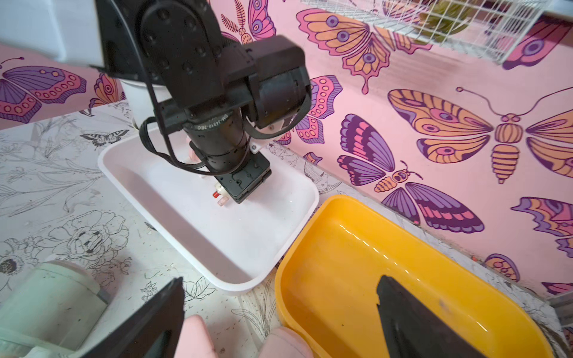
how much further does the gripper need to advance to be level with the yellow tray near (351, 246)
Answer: roughly 23.8 centimeters
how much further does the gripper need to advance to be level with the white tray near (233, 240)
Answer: roughly 21.4 centimeters
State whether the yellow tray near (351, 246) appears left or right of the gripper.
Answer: right
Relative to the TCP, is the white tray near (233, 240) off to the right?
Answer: no
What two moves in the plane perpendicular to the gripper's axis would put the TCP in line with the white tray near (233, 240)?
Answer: 8.9 centimeters to the left / 17.3 centimeters down
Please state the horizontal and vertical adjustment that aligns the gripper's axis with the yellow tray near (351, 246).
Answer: 13.5 centimeters to the right / 20.8 centimeters down
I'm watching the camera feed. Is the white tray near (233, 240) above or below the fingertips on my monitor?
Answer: above
